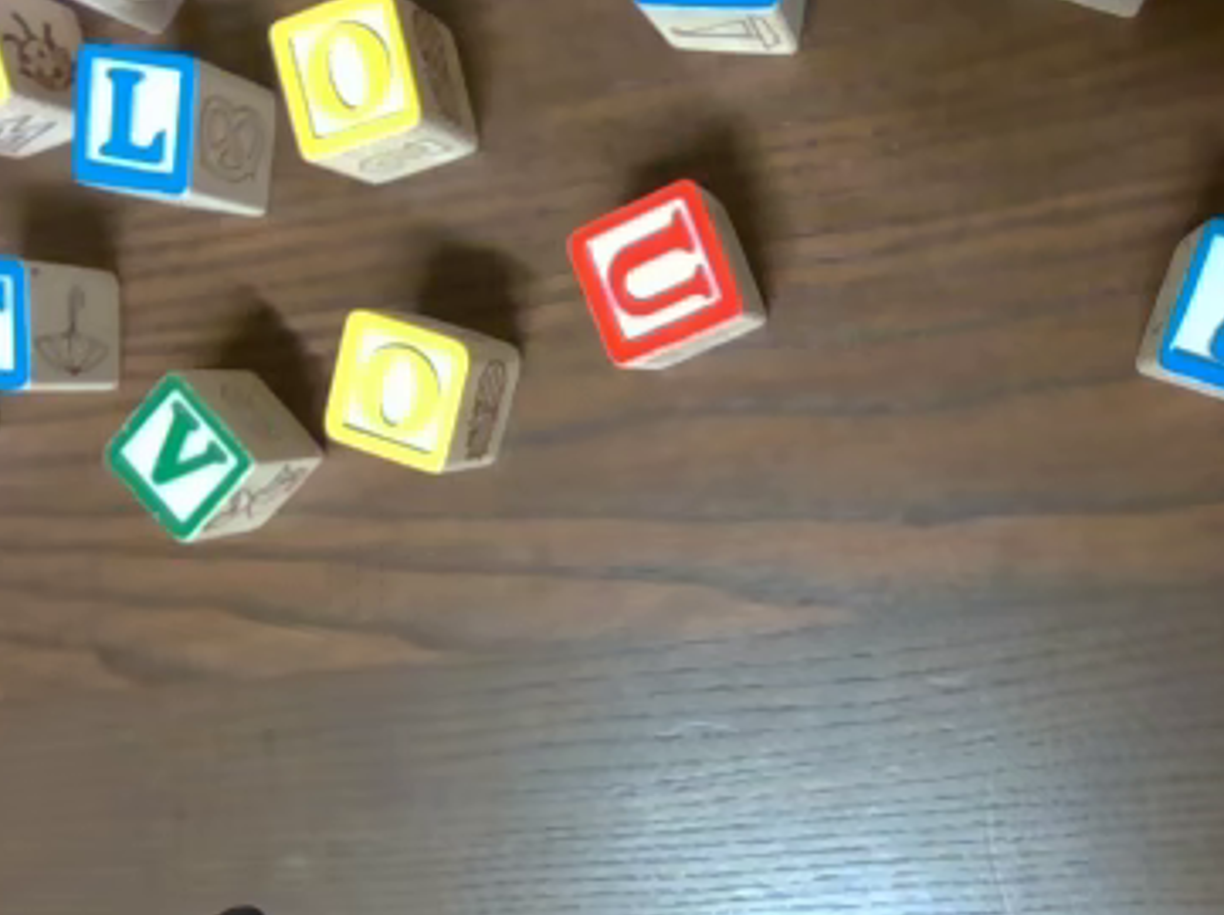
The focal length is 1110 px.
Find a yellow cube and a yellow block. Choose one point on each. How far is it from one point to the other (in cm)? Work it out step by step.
Yellow cube: pixel (418, 408), depth ~ 24.1 cm
Yellow block: pixel (344, 38), depth ~ 23.1 cm
Difference across the image ~ 7.8 cm
Depth difference = 24.1 - 23.1 = 1.0 cm
Distance = sqrt(difference across the image**2 + depth difference**2) = sqrt(7.8**2 + 1.0**2) = 7.9 cm
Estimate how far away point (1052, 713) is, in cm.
25.7
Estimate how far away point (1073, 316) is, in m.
0.242
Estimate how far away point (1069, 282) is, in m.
0.241
